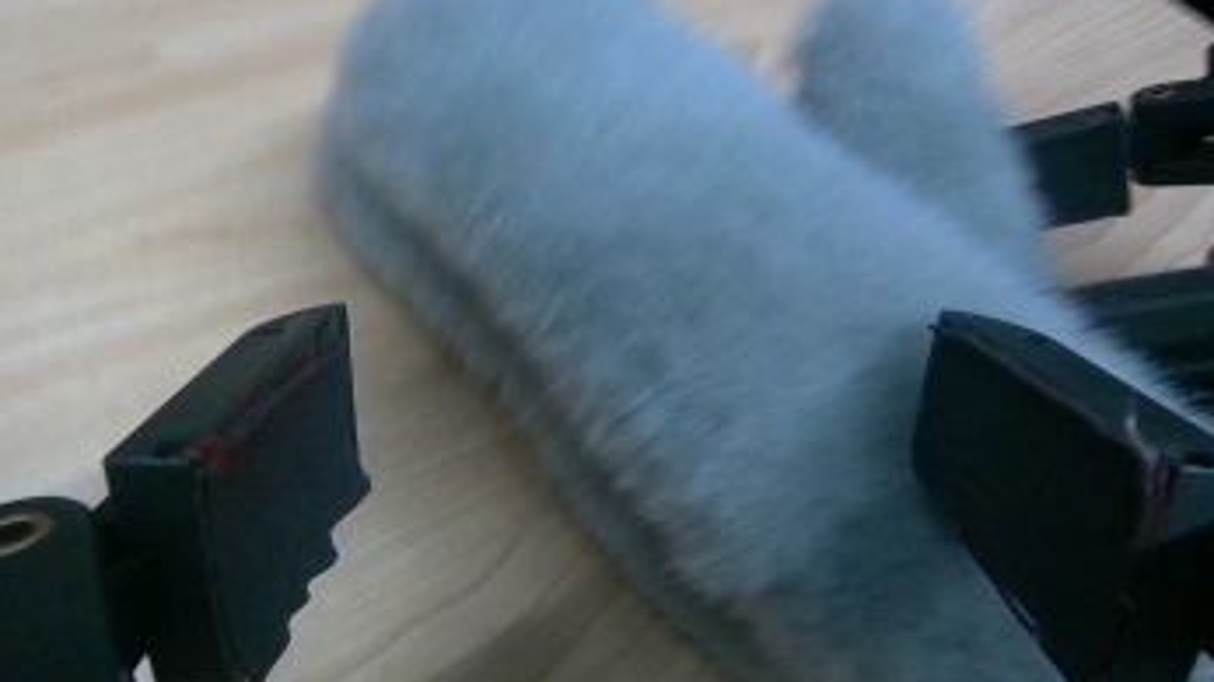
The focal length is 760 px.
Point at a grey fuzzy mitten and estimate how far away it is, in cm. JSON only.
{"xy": [683, 250], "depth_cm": 12.2}
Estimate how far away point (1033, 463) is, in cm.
7.5
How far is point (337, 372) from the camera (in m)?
0.095
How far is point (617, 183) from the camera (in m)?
0.127
